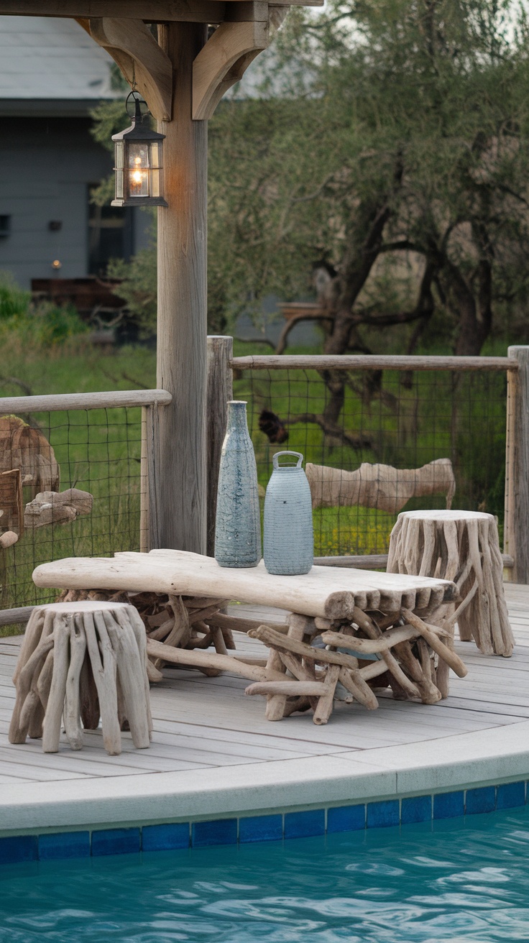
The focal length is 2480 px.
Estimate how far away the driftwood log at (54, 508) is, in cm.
1114.1
